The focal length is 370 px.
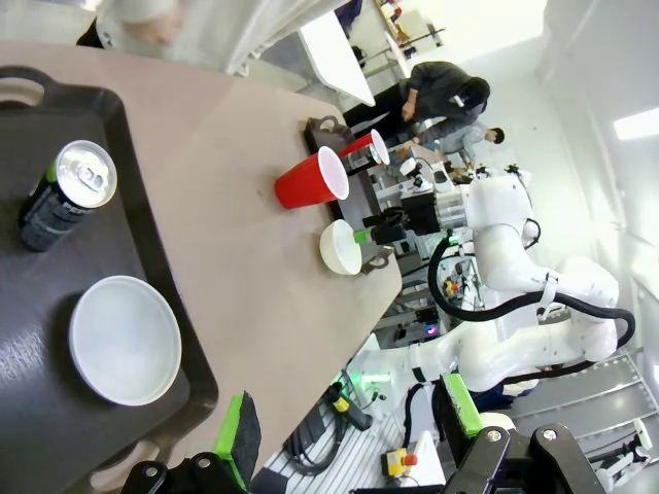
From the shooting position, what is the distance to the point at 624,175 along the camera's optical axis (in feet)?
9.284

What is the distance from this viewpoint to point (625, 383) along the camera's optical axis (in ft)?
9.826

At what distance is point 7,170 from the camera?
0.260m

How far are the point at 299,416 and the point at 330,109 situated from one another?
822mm

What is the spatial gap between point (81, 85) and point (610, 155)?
4275 mm

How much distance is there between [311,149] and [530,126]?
159.46 inches

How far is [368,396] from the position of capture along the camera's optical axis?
0.985 m

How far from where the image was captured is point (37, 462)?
21.8cm

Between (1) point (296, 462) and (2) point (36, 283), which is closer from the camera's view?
(2) point (36, 283)

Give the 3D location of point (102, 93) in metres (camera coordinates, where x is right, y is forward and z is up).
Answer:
(-0.249, 0.347, 0.185)

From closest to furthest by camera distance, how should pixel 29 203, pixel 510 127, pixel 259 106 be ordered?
pixel 29 203
pixel 259 106
pixel 510 127

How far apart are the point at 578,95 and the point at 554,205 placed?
1328 millimetres

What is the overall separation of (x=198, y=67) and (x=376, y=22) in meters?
4.058

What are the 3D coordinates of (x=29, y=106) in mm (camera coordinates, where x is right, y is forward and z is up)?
(-302, 279, 154)

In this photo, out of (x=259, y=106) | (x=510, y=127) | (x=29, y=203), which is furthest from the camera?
(x=510, y=127)

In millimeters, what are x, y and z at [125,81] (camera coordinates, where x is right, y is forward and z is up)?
(-262, 414, 231)

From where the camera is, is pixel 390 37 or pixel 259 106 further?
pixel 390 37

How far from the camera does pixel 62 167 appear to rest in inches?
7.80

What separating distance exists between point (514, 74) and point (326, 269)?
435.9cm

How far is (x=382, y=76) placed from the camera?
382.2cm

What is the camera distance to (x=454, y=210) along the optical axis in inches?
23.90

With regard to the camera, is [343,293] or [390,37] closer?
[343,293]

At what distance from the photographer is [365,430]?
0.958m
